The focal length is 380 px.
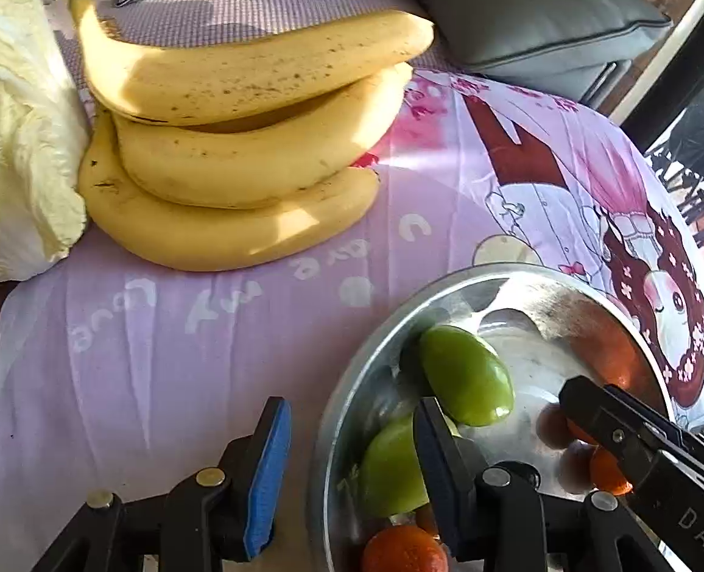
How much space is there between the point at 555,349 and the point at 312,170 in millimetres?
178

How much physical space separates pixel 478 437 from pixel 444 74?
33.6cm

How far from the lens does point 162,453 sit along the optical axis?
147 mm

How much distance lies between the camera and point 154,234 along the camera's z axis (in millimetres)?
166

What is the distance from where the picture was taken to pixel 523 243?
0.24 m

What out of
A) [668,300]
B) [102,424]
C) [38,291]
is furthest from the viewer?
[668,300]

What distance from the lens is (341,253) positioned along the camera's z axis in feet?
0.69

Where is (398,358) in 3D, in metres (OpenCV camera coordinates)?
(0.022, 0.034, 0.174)

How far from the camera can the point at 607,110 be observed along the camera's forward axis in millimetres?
512

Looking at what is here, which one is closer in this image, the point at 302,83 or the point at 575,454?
the point at 302,83

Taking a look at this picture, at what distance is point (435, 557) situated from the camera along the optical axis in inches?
4.71

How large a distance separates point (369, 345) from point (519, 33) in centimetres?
38.4

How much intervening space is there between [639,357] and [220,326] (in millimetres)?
254

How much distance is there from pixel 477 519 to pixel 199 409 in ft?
0.45

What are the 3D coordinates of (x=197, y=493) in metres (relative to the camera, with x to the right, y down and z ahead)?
(-0.034, 0.045, 0.068)

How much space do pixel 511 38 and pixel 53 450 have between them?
0.52 metres

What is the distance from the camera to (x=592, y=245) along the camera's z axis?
0.830 feet

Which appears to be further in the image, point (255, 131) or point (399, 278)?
point (399, 278)

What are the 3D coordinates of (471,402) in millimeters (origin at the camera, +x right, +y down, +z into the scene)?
(55, 53, 160)

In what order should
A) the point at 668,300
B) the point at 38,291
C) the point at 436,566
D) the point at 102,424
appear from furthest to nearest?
the point at 668,300, the point at 38,291, the point at 102,424, the point at 436,566

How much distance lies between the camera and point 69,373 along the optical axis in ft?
0.49

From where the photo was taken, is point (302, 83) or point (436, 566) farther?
point (302, 83)

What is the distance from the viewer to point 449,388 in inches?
6.45
